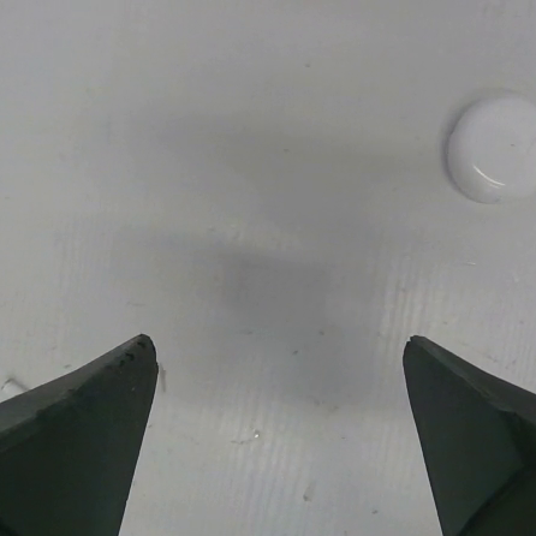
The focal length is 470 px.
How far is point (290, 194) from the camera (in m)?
0.233
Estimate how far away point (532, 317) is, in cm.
23.2
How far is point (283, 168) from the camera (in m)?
0.232
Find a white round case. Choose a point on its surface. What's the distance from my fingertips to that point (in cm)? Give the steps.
Where the fingertips would meet: pixel (280, 347), depth ≈ 14.9 cm
White round case: pixel (502, 147), depth ≈ 20.9 cm
Ahead = object depth − fingertip depth = 20.9 − 14.9 = 6.0 cm
Right of the fingertips ≈ 9.9 cm
Down from the fingertips ≈ -8.3 cm
Straight-line distance = √(ahead² + right² + down²) = √(6.0² + 9.9² + (-8.3)²) = 14.2 cm
